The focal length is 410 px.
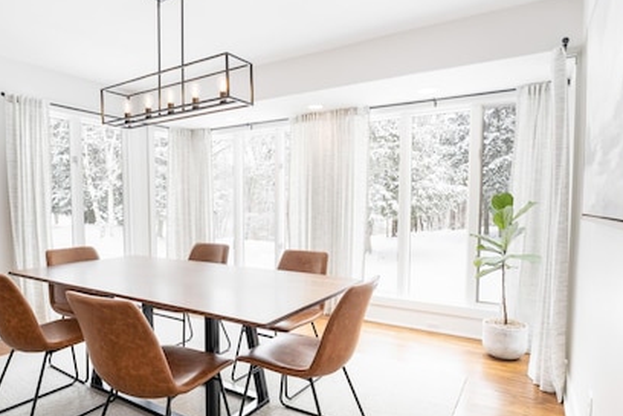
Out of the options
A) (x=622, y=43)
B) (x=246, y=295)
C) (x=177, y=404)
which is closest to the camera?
(x=622, y=43)

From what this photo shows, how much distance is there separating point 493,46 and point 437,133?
1.19m

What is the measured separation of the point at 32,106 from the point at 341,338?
3701mm

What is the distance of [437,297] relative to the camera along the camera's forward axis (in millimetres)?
4185

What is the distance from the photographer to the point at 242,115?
4.64 m

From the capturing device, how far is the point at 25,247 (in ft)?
11.7

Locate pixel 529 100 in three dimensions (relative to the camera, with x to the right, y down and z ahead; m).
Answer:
(1.76, -0.87, 3.58)

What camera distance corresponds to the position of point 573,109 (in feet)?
9.38

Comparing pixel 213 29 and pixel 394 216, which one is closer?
pixel 213 29

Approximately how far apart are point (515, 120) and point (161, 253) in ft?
14.2

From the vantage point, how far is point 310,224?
14.7 feet

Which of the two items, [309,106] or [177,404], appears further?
[309,106]

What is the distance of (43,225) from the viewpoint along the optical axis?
3.70 meters

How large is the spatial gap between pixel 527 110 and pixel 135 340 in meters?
3.46

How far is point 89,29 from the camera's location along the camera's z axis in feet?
10.3

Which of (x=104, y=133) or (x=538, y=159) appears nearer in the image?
(x=538, y=159)

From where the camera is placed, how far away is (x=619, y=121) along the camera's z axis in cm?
128

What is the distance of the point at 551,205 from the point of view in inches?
111

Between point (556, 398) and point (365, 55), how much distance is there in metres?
2.84

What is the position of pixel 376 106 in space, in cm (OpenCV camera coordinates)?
(64, -103, 435)

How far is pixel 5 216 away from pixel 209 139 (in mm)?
2509

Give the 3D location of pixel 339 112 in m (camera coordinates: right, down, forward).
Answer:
(0.27, -0.98, 4.35)

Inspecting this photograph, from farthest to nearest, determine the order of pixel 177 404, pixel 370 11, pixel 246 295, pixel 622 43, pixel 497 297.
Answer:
pixel 497 297 > pixel 370 11 > pixel 177 404 > pixel 246 295 > pixel 622 43
